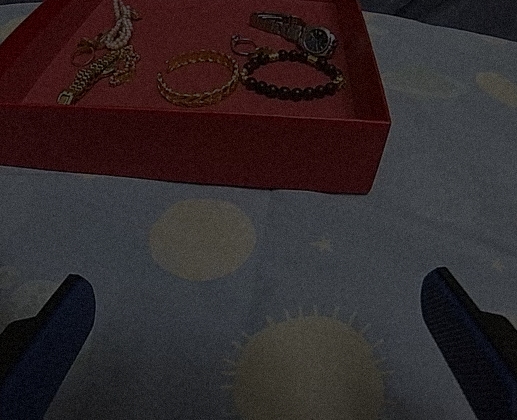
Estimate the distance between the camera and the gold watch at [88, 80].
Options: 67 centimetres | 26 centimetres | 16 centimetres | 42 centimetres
26 centimetres
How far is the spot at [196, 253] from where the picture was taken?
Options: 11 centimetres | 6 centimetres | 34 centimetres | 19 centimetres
19 centimetres
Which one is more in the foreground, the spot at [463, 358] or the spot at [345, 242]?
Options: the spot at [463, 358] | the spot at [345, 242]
the spot at [463, 358]
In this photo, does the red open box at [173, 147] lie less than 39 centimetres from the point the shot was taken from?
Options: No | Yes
Yes
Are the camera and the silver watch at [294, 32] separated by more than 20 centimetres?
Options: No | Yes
Yes
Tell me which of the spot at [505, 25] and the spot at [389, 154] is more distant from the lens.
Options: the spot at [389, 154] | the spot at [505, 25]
the spot at [505, 25]
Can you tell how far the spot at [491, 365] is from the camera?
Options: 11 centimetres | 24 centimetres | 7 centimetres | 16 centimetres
7 centimetres
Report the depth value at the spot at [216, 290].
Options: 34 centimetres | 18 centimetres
18 centimetres
